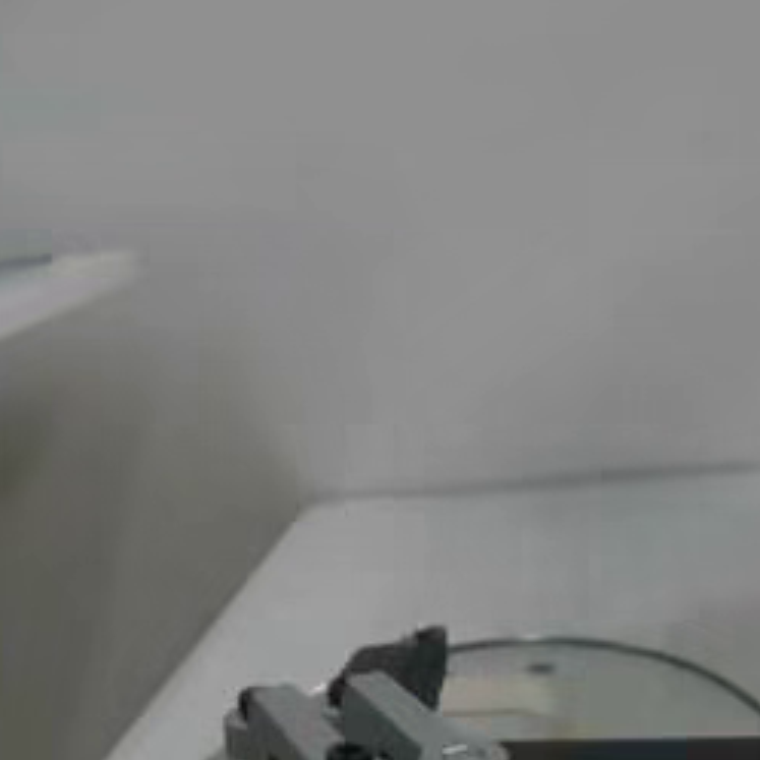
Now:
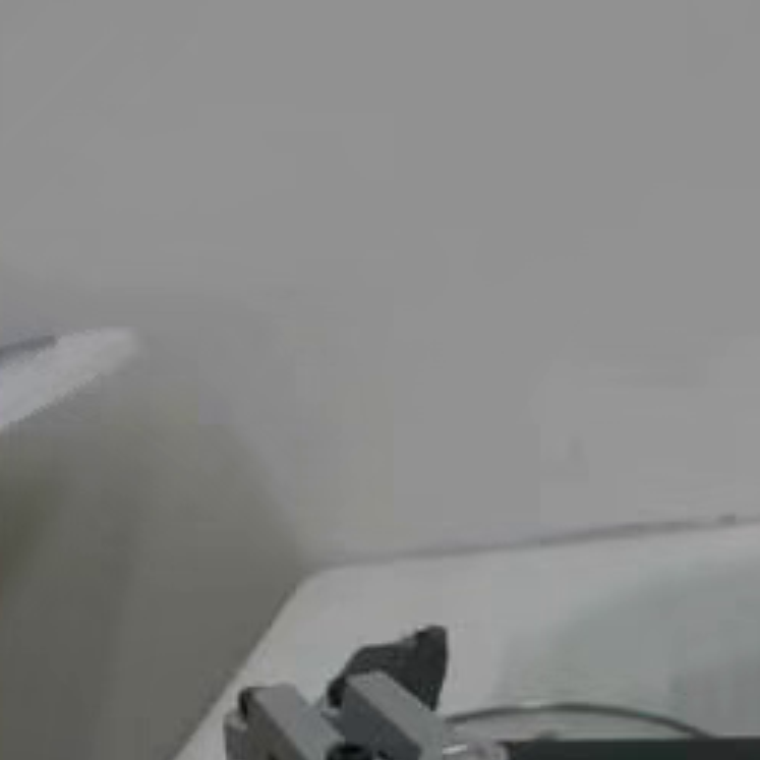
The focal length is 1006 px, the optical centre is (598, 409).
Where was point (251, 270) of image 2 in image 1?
[253, 196]
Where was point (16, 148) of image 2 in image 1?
[15, 63]
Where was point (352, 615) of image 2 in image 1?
[350, 555]
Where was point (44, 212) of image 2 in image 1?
[42, 131]
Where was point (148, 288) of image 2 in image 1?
[147, 212]
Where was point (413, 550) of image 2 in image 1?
[411, 488]
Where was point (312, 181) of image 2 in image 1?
[317, 106]
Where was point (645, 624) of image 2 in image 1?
[643, 563]
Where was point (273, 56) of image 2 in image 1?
out of view
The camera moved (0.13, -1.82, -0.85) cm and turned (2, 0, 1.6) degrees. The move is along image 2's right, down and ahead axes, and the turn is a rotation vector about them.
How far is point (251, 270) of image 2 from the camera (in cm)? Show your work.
Same point in image 1: (253, 196)
Lens distortion: small
Without the rotation = (253, 196) rotated by (-2, 0, -1.6) degrees = (250, 242)
Shift in y = 242 − 270 = -28 px
Pixels from centre = 242 − 409 = -167 px
Depth = (focal length × move down − pixels from centre × move ahead) / shift = (1006 × (-1.82) − (-167) × (-0.85)) / (-28) = (-1830.92 − 141.95) / (-28) = -1972.87 / (-28) = 70.5 cm
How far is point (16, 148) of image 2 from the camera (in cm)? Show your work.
Same point in image 1: (15, 63)
Lens distortion: too large to triangulate
Depth by eye ≈ 69.4 cm
